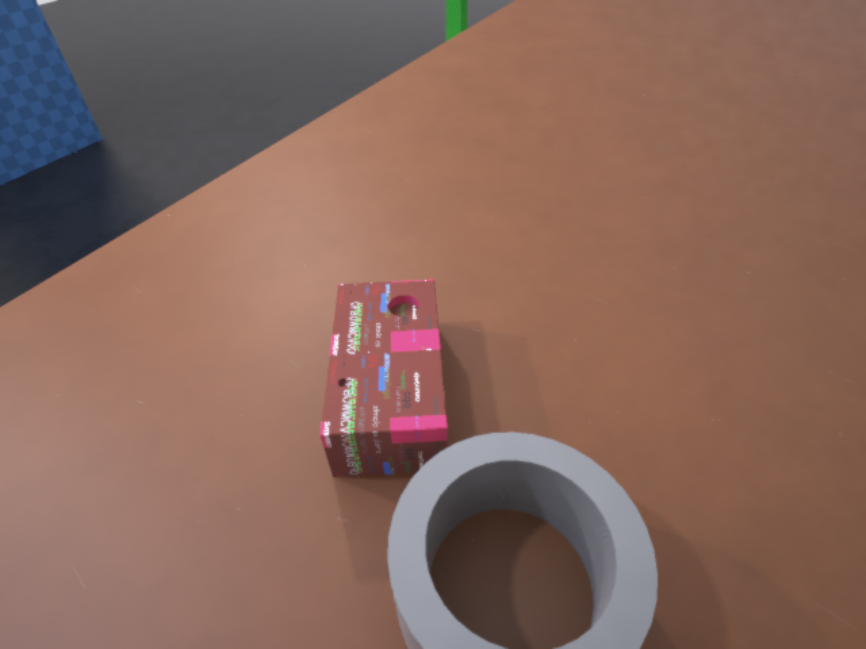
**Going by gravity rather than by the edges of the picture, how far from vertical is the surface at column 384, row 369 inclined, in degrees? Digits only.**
90

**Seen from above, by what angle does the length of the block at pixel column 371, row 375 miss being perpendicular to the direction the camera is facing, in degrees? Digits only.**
87

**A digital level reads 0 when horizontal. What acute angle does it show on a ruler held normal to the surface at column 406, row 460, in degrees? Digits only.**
0

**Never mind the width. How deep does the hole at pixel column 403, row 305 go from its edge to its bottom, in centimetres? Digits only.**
0.6

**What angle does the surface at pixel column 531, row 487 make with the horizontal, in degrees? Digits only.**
90

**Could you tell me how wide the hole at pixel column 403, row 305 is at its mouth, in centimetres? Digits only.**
2.0

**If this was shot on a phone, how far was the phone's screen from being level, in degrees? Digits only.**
46

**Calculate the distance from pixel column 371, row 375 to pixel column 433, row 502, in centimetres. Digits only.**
8.5

